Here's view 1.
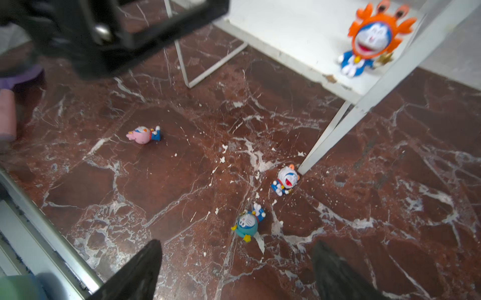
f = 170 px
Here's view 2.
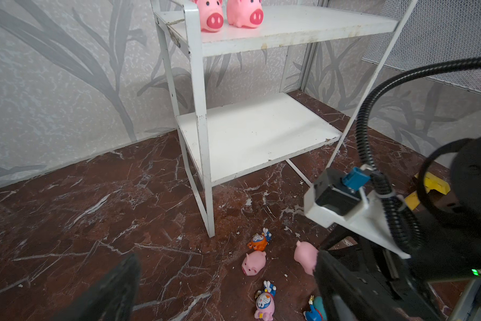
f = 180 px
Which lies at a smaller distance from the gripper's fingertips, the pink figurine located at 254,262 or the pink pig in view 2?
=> the pink pig
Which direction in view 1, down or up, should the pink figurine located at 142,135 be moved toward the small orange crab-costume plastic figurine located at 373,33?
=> up
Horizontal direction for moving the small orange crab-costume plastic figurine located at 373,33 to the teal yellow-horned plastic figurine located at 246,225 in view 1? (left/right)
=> left
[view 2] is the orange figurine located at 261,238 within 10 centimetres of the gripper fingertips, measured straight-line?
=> nope
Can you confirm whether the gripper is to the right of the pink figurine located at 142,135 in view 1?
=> yep
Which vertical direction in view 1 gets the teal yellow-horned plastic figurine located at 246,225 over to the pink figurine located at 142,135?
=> up
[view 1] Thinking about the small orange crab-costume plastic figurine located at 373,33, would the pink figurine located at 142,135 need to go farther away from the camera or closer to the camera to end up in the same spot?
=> closer
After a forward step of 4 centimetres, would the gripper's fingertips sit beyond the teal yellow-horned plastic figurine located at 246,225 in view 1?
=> nope
